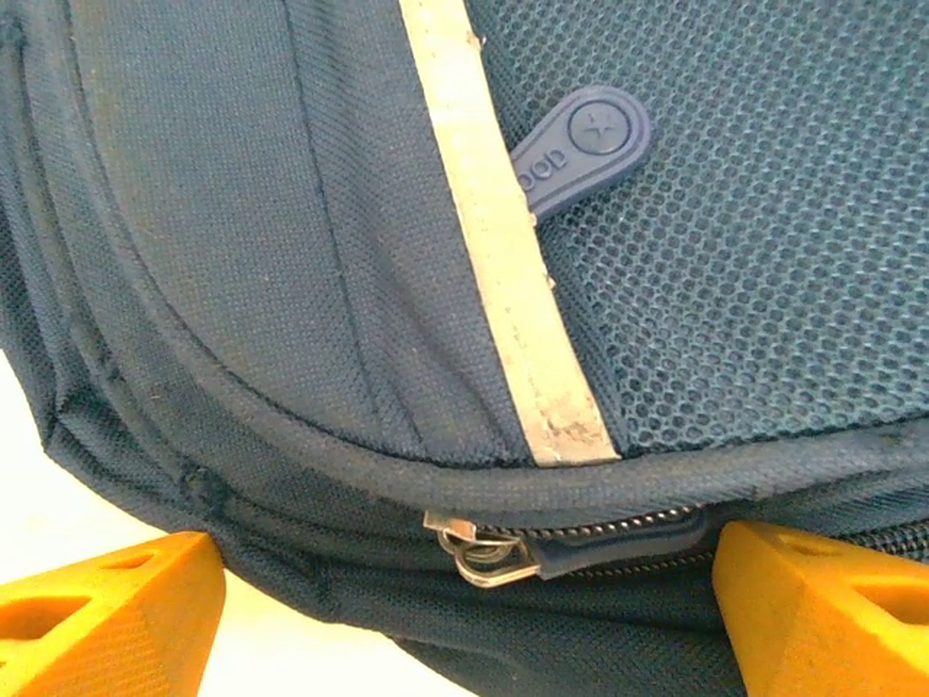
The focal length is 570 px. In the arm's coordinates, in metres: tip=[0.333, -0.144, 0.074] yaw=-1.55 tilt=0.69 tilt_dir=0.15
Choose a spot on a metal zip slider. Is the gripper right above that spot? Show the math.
Metal zip slider: at (495, 558)
Spot straight below the gripper: (463, 551)
Error right in the image ≈ 0.006 m
Error up in the image ≈ 0.000 m
Image right, in the arm's axes = (cos(yaw), sin(yaw)) = (cos(-1.55), sin(-1.55)) = (0.021, -1.000)
Image up, in the arm's axes = (-sin(yaw), cos(yaw)) = (1.000, 0.021)
Move = error right × image right + error up × image up = 0.006 × (0.021, -1.000) + 0.000 × (1.000, 0.021) = (0.000, -0.006) m
Target = tip + move = (0.333, -0.144) + (0.000, -0.006) = (0.333, -0.150) m
Distance to move = √(0.000² + (-0.006)²) = 0.006 m
Lined up (within 0.02 m)? 0.006 < 0.02, so yes
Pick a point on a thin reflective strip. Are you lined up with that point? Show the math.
Thin reflective strip: at (553, 398)
Spot straight below the gripper: (463, 551)
Error right in the image ≈ 0.014 m
Error up in the image ≈ 0.022 m
Image right, in the arm's axes = (cos(yaw), sin(yaw)) = (cos(-1.55), sin(-1.55)) = (0.021, -1.000)
Image up, in the arm's axes = (-sin(yaw), cos(yaw)) = (1.000, 0.021)
Move = error right × image right + error up × image up = 0.014 × (0.021, -1.000) + 0.022 × (1.000, 0.021) = (0.022, -0.014) m
Target = tip + move = (0.333, -0.144) + (0.022, -0.014) = (0.355, -0.158) m
Distance to move = √(0.022² + (-0.014)²) = 0.026 m
Lined up (within 0.02 m)? 0.026 ≥ 0.02, so no
